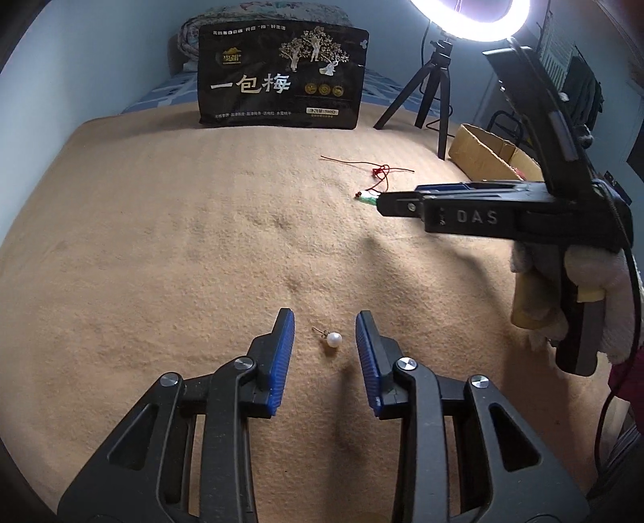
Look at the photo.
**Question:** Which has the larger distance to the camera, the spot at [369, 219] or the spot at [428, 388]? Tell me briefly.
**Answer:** The spot at [369, 219] is further.

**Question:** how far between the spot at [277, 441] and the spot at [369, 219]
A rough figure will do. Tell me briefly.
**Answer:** They're about 0.18m apart.

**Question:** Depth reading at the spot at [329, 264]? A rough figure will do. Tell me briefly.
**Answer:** Approximately 0.17m.

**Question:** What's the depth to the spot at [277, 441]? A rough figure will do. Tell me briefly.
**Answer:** Estimated at 0.09m.

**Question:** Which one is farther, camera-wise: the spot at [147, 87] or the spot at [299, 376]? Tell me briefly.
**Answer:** The spot at [147, 87] sits farther back.

